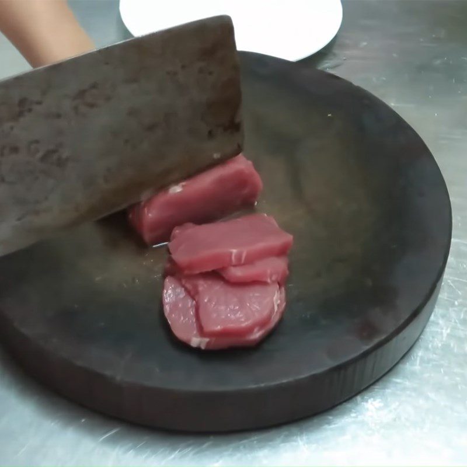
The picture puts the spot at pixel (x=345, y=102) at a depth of 75 cm.
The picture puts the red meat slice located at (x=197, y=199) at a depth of 68 cm.
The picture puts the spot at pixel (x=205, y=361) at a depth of 60 cm.
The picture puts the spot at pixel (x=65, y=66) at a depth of 59 cm.
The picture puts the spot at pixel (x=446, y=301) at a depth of 69 cm.
